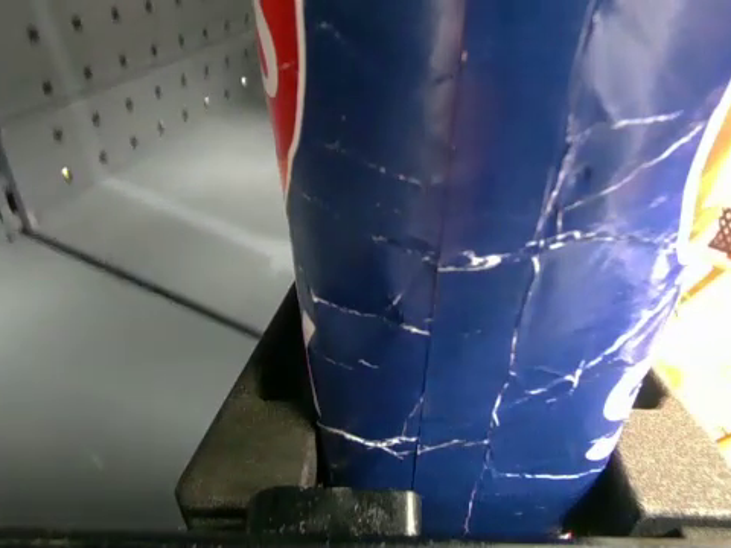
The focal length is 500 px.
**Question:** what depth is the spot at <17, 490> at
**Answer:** 6.4 inches

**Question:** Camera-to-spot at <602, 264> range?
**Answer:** 2.1 inches

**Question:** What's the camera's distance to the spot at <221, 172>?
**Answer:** 12.5 inches

